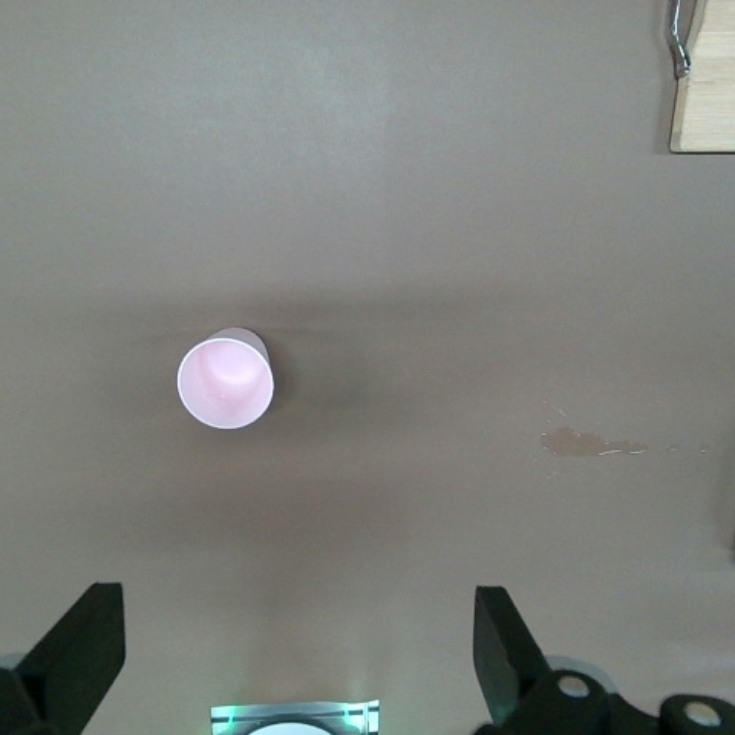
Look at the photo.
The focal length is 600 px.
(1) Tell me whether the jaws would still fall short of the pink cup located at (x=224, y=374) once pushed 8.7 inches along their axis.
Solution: Yes
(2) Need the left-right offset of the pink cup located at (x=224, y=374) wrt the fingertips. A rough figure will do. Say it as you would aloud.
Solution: Four inches to the left
